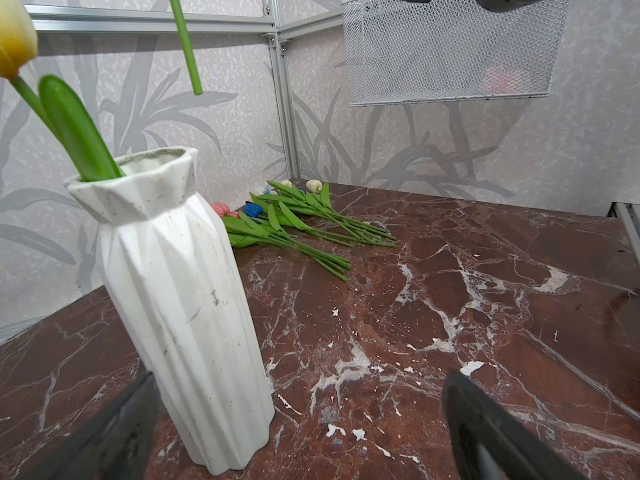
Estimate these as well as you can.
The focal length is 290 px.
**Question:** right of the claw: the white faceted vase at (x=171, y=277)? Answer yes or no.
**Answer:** no

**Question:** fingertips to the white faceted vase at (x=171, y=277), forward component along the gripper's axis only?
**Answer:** about 73 millimetres

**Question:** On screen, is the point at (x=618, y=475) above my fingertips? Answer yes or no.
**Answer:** no

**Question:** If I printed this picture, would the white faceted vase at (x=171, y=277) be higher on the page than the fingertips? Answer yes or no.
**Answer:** yes

